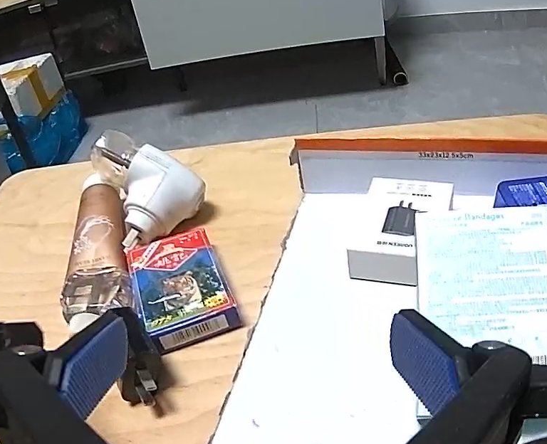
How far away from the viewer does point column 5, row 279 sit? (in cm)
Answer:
I'd estimate 39.9 centimeters.
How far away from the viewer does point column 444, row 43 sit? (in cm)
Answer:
I'd estimate 160.6 centimeters.
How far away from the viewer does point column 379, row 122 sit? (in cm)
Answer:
I'd estimate 127.4 centimeters.
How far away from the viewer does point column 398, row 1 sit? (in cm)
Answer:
I'd estimate 163.9 centimeters.
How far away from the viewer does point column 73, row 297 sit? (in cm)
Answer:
I'd estimate 33.9 centimeters.
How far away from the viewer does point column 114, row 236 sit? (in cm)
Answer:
I'd estimate 39.1 centimeters.
